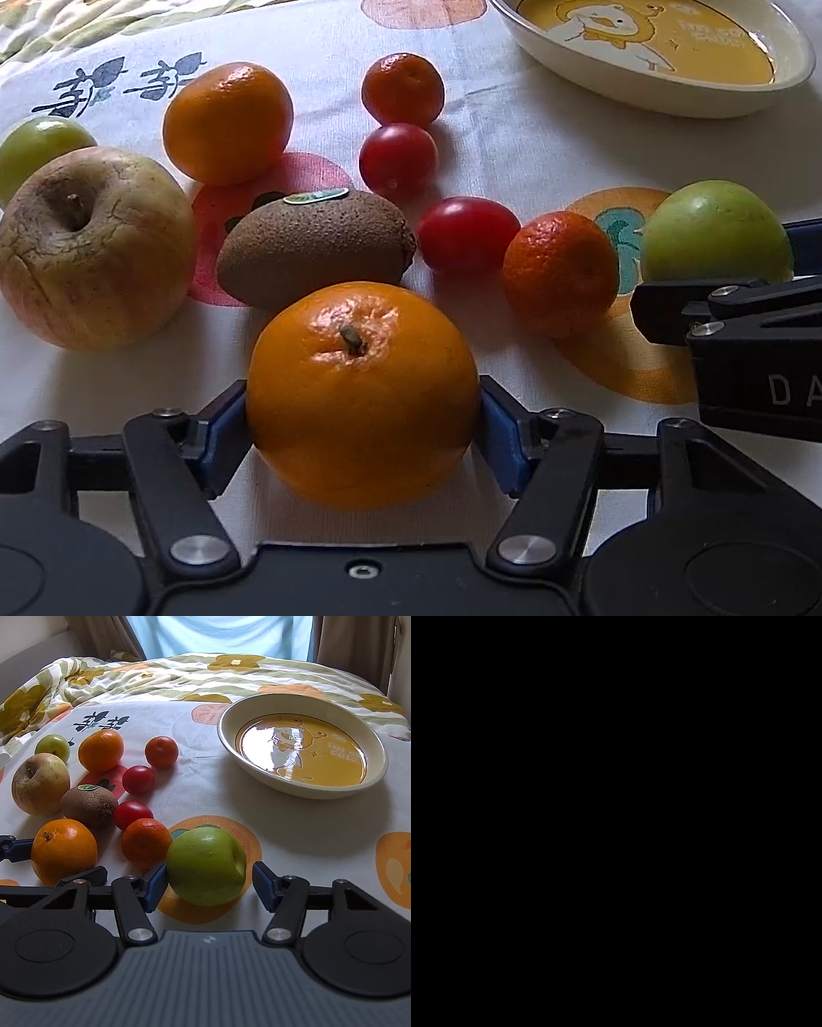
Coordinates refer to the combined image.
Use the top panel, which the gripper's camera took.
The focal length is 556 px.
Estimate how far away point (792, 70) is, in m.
0.221
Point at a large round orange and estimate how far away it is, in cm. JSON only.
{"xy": [362, 394], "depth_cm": 11.5}
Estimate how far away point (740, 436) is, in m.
0.141
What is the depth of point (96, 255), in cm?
15.2
